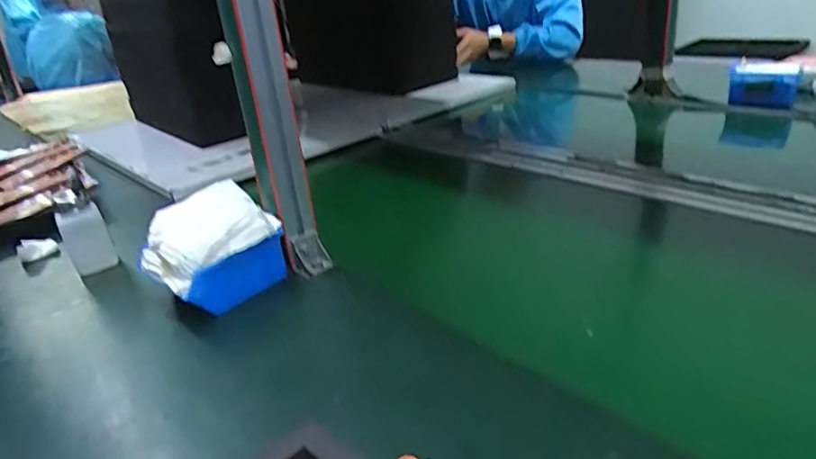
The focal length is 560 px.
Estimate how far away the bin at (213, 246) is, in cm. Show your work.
Edge pixels: (157, 280), (273, 215)
Physical size ≈ 15.0 cm
Apparent size = √((273 - 157)² + (280 - 215)²) = 133 px
Distance from the camera = focal length · physical size / apparent size = 560 · 15.0 / 133 = 63.2 cm
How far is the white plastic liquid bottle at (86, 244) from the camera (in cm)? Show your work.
Edge pixels: (74, 208), (98, 272)
Physical size ≈ 8.9 cm
Apparent size = √((98 - 74)² + (272 - 208)²) = 68 px
Distance from the camera = focal length · physical size / apparent size = 560 · 8.9 / 68 = 73.3 cm
